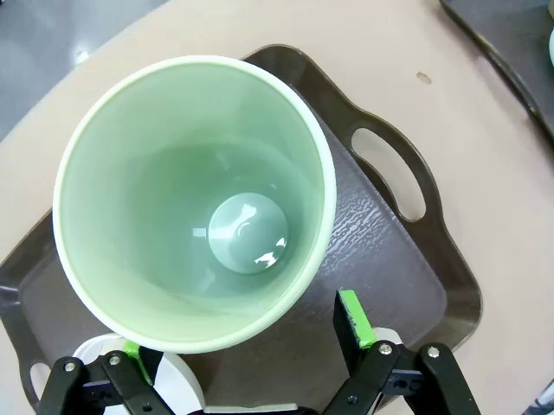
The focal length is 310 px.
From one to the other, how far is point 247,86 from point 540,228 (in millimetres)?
315

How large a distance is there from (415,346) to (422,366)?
0.532 feet

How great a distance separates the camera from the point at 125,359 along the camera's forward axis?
89 millimetres

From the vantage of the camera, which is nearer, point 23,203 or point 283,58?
point 283,58

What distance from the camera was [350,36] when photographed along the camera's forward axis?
265mm

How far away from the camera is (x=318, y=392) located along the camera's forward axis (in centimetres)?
22.5

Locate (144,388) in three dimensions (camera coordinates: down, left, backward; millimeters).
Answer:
(51, 37, -78)

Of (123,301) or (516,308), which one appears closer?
(123,301)

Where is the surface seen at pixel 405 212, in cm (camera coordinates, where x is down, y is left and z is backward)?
(-0.1, -11.1, -24.2)

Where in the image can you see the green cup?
(195, 203)

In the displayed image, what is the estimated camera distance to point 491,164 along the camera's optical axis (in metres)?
0.24

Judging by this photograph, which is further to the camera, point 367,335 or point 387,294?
point 387,294

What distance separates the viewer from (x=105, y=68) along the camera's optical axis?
28.0cm

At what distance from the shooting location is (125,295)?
0.307 feet

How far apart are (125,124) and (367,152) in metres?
0.20

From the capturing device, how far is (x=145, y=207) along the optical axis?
4.87 inches

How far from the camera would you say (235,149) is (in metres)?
0.14

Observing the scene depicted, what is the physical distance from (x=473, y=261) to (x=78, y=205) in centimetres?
28.3
